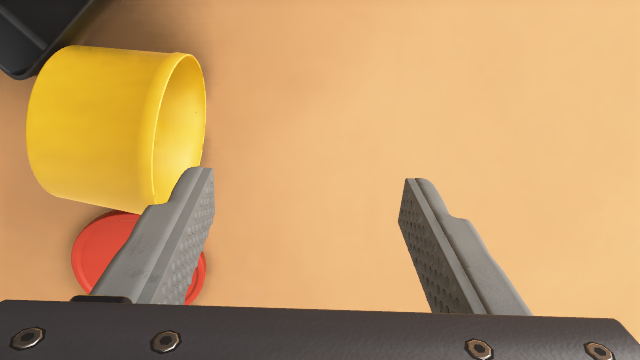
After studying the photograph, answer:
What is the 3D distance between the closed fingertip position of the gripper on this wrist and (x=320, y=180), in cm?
17.4

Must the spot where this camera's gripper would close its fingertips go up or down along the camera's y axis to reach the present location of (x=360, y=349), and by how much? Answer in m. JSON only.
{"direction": "down", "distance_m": 0.021}

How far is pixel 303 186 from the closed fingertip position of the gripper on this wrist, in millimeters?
176

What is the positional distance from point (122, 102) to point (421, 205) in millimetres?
160

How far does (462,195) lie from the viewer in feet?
1.14

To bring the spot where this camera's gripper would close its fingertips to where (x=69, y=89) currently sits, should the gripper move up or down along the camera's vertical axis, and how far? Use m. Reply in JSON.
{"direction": "up", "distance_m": 0.052}

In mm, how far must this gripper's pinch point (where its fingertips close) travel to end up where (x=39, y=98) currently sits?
155

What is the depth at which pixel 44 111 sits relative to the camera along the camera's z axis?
0.22 m

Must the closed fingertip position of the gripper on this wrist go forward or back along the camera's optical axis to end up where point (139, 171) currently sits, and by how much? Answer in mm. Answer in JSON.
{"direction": "forward", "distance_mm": 55}

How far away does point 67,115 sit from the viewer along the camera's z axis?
21.6 cm

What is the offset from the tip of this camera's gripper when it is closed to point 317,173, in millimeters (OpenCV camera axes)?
(2, -11, 171)

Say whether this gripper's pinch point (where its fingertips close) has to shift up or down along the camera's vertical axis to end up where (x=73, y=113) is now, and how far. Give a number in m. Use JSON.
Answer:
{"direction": "up", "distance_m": 0.039}

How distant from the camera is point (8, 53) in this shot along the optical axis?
252 millimetres

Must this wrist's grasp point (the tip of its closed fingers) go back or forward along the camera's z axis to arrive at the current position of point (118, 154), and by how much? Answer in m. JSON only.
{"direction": "forward", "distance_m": 0.054}

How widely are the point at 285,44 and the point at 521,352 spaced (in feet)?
0.84

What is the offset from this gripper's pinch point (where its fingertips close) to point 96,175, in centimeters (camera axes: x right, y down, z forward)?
(-11.2, -0.8, 6.0)

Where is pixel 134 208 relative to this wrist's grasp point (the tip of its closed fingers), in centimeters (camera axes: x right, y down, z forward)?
(-10.0, 1.0, 7.7)

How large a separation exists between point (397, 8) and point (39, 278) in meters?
0.36

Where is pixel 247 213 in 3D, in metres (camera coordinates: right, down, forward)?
(-0.059, 0.027, 0.348)

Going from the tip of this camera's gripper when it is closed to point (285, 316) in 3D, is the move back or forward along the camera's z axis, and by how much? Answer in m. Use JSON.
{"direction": "back", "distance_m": 0.090}
